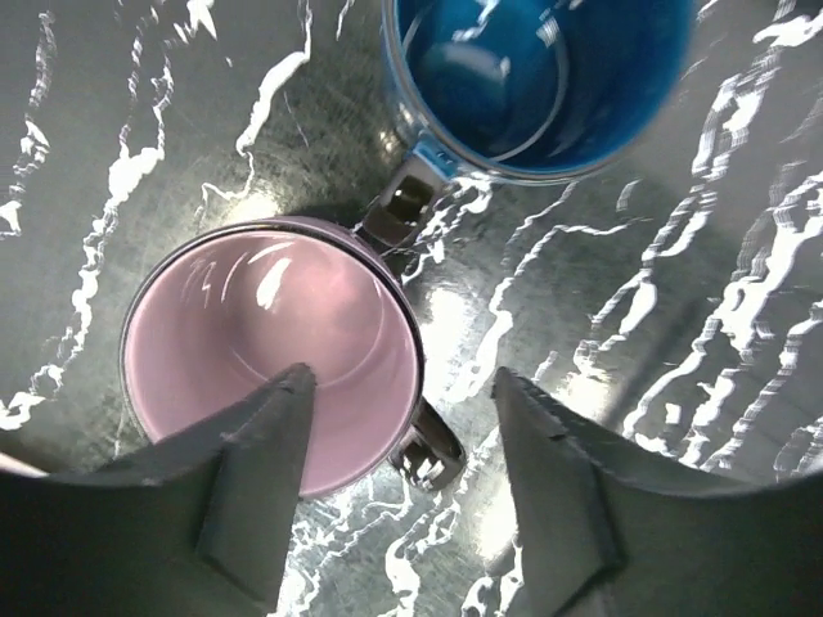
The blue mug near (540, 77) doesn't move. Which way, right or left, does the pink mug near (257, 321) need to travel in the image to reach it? right
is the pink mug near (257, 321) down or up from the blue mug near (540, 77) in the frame down
